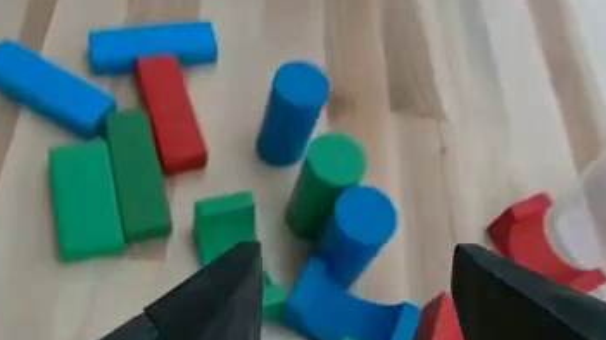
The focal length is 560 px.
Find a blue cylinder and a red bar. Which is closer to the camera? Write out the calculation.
Blue cylinder: at (297, 92), depth ≈ 28.6 cm
Red bar: at (159, 75), depth ≈ 32.7 cm
Comparison: 28.6 < 32.7
Closer to the camera: blue cylinder
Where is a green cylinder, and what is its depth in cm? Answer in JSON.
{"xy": [332, 170], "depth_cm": 26.6}
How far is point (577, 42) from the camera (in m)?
0.454
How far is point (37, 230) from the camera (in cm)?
27.9
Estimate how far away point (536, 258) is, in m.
0.325
